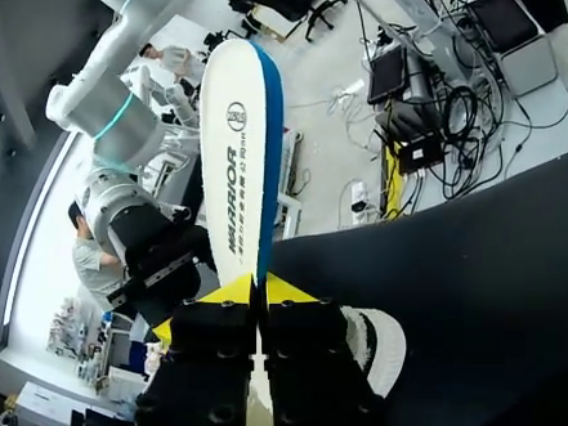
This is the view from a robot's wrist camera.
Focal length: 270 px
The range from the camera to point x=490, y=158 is 28.6 inches.
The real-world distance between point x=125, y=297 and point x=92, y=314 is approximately 182.1 inches.
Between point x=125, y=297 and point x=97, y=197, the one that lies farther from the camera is point x=97, y=197.
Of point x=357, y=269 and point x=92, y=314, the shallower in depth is point x=357, y=269.
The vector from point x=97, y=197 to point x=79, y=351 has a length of 187.7 inches.
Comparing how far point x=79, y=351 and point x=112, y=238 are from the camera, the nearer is point x=112, y=238.
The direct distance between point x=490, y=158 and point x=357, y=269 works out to 31.8 inches.
